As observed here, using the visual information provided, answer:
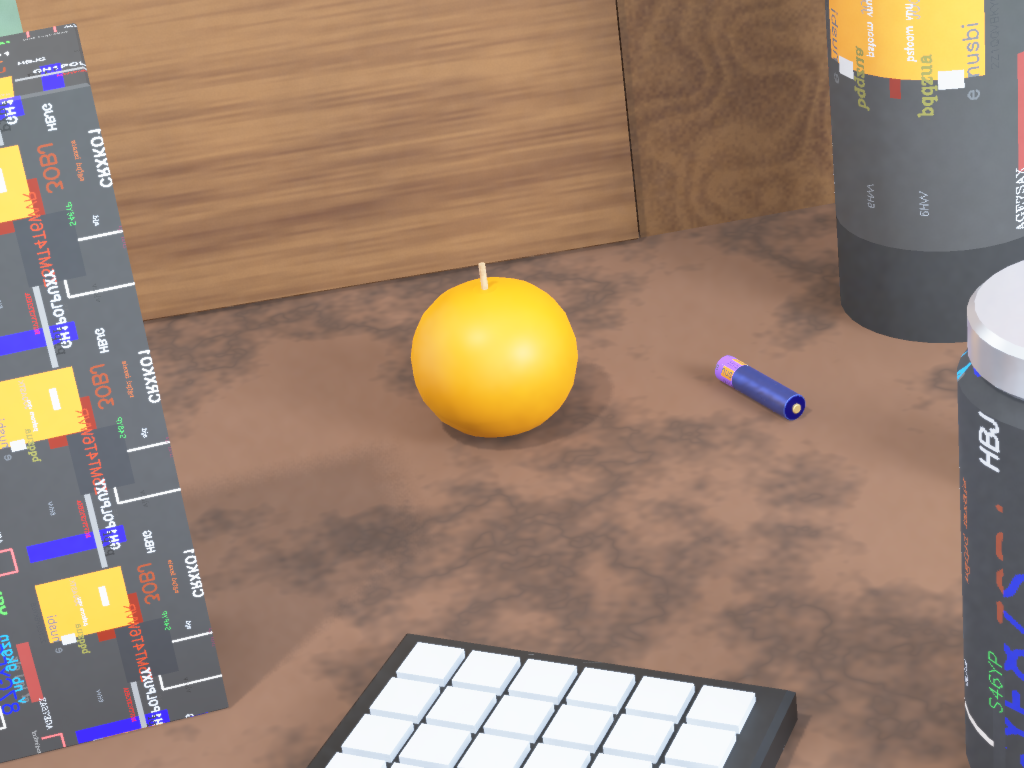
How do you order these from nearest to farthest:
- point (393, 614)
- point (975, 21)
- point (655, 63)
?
point (393, 614) → point (975, 21) → point (655, 63)

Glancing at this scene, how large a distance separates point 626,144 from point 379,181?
0.109 meters

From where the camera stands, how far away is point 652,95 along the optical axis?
940 millimetres

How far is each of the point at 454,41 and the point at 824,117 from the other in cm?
17.3

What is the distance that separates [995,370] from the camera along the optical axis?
53.9 cm

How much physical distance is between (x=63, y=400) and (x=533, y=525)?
200 mm

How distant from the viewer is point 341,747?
2.107 ft

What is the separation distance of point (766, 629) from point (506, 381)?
0.151 m

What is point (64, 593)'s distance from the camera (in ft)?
2.155

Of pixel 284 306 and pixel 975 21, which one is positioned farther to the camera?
pixel 284 306

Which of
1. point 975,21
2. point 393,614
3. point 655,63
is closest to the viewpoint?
point 393,614

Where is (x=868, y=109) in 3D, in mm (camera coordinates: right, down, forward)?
(135, -104, 817)

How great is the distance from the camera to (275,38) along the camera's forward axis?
89.8cm

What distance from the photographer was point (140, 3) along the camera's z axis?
88.4cm

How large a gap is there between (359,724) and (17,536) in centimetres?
11.7

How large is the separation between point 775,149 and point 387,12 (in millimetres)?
188

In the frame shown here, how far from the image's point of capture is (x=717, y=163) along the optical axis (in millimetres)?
960

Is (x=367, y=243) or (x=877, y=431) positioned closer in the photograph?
(x=877, y=431)

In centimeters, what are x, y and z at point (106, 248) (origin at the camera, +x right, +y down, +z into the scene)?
(-11.5, -3.9, 61.2)

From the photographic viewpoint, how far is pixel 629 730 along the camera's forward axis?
24.73 inches

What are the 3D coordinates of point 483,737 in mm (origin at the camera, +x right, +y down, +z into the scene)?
(-8, 104, 633)

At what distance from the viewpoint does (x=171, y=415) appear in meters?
0.872
